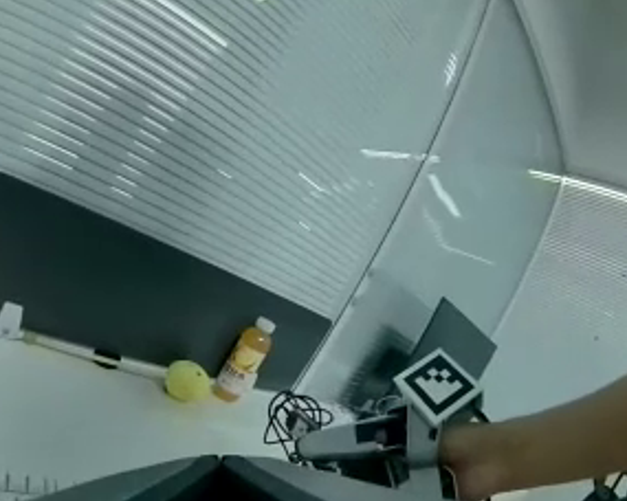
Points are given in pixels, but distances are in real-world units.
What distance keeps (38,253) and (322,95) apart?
595mm

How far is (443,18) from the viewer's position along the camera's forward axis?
0.836 metres

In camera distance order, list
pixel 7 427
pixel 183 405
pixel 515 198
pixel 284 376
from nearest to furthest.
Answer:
pixel 7 427, pixel 183 405, pixel 284 376, pixel 515 198

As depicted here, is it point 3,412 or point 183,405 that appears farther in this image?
point 183,405

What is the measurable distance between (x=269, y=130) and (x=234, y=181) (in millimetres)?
117

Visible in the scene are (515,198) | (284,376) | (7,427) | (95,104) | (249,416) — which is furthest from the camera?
(515,198)

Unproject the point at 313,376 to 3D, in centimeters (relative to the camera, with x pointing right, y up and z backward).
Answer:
(0.9, -33.8, -86.0)

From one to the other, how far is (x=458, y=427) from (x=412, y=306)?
2.580ft

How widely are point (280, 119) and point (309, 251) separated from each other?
11.08 inches

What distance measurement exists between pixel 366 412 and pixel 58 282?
0.908 metres

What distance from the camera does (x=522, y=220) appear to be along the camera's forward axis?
58.61 inches

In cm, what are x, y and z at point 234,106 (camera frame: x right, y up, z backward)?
(-12.8, 25.4, -55.2)

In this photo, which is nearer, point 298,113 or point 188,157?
point 188,157

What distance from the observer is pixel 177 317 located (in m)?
0.560

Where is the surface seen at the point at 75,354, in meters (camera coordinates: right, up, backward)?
(-0.389, -0.171, -0.438)

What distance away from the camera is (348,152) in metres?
0.735

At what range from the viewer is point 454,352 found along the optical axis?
40.01 inches

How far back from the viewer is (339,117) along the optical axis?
0.698 metres

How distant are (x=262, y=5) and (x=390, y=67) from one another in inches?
13.34

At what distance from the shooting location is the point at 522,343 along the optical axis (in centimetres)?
161.7

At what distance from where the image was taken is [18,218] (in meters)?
0.364

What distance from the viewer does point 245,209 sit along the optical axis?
2.014 ft

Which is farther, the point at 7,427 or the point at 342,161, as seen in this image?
the point at 342,161
